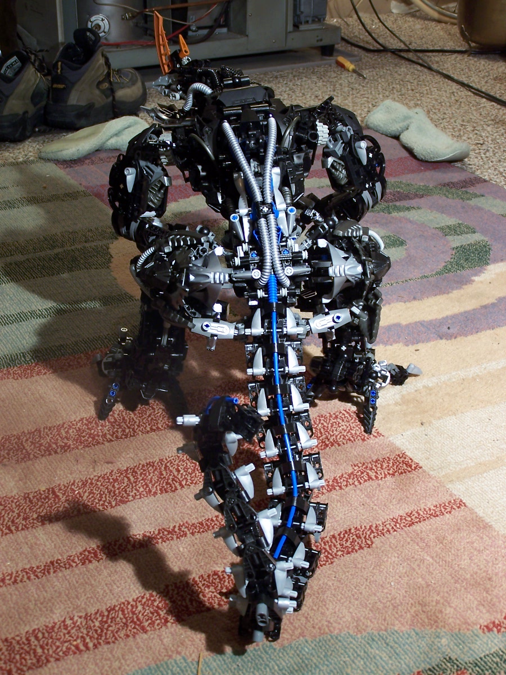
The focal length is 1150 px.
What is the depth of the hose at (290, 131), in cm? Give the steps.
Edge pixels: (295, 116), (283, 148)
Actual size across the line of sight ≈ 3.1 cm
Size in pixels = √((295 - 283)² + (148 - 116)²) = 34 px
Distance = focal length × actual size / size in pixels = 1150 × 3.1 / 34 = 104.9 cm
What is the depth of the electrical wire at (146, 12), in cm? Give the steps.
Edge pixels: (102, 43), (229, 0)
Actual size across the line of sight ≈ 29.8 cm
Size in pixels = √((229 - 102)² + (43 - 0)²) = 134 px
Distance = focal length × actual size / size in pixels = 1150 × 29.8 / 134 = 255.7 cm
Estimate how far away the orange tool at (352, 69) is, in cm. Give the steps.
Edge pixels: (335, 58), (366, 77)
Actual size across the line of sight ≈ 8.2 cm
Size in pixels = √((366 - 335)² + (77 - 58)²) = 36 px
Distance = focal length × actual size / size in pixels = 1150 × 8.2 / 36 = 261.9 cm
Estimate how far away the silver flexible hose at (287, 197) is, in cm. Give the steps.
Edge pixels: (284, 186), (291, 206)
Actual size across the line of sight ≈ 2.0 cm
Size in pixels = √((291 - 284)² + (206 - 186)²) = 21 px
Distance = focal length × actual size / size in pixels = 1150 × 2.0 / 21 = 109.5 cm
